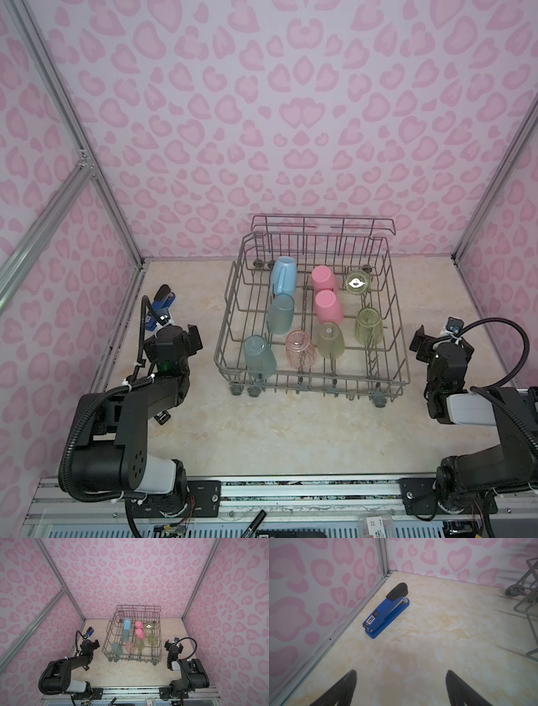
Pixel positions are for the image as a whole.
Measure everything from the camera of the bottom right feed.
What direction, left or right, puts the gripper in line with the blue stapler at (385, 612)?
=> left
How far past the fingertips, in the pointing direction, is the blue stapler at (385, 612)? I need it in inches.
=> 5.6 in
